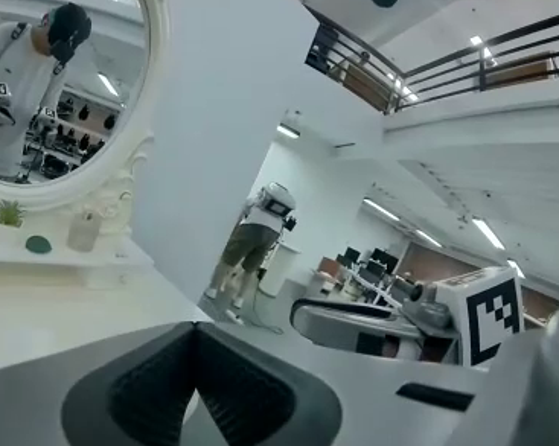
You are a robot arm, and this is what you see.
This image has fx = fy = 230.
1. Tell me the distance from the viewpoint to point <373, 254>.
5.75 metres.
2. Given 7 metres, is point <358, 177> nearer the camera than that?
yes
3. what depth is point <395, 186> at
Approximately 4.83 metres.
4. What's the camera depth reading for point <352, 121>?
Depth: 2.91 metres.
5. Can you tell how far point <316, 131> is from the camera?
Point <316, 131> sits about 3.78 metres away.
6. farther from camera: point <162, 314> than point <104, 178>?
yes
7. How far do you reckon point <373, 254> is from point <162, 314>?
That's roughly 5.86 metres.
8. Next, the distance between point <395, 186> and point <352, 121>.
I'd say 2.46 metres.
